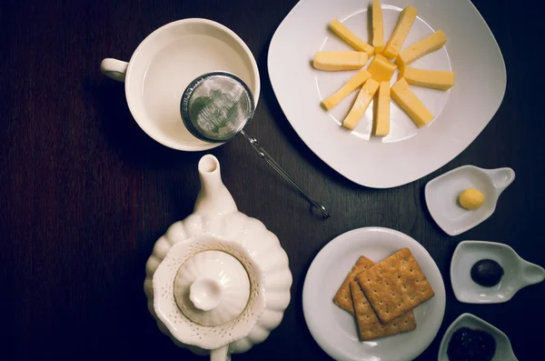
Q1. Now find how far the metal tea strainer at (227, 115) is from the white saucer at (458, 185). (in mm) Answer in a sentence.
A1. The white saucer at (458, 185) and the metal tea strainer at (227, 115) are 194 millimeters apart.

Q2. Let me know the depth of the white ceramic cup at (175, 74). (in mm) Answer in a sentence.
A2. The white ceramic cup at (175, 74) appears at a camera distance of 422 millimeters.

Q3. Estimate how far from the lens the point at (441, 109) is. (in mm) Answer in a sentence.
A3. Relative to the camera, the point at (441, 109) sits at a depth of 451 millimeters.

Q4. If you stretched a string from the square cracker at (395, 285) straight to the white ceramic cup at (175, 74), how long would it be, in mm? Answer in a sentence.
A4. From the square cracker at (395, 285) to the white ceramic cup at (175, 74) it is 233 millimeters.

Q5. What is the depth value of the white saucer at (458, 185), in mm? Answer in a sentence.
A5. The estimated depth of the white saucer at (458, 185) from the camera is 452 millimeters.

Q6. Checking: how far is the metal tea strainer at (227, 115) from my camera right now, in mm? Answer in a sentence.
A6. In camera coordinates, the metal tea strainer at (227, 115) has a depth of 396 millimeters.

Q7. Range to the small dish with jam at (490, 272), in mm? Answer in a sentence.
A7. From where the picture was taken, the small dish with jam at (490, 272) is about 441 millimeters away.

